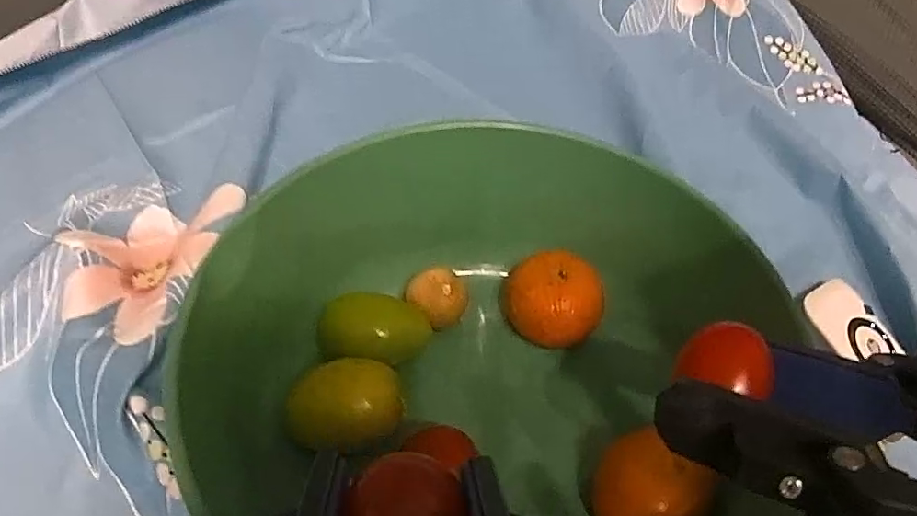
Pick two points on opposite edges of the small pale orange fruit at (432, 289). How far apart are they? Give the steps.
Real size: about 2.7 cm
Edge pixels: (417, 274), (461, 318)
Size in the image = sqrt((461 - 417)^2 + (318 - 274)^2) = 62 px
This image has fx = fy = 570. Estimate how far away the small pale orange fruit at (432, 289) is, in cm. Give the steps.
Distance = focal length * real size / size in the image = 570 * 2.7 / 62 = 24.8 cm
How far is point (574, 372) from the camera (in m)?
0.237
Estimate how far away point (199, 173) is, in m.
0.305
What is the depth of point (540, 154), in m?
0.222
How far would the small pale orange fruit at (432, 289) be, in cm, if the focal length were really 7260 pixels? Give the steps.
Distance = focal length * real size / size in the image = 7260 * 2.7 / 62 = 316.2 cm
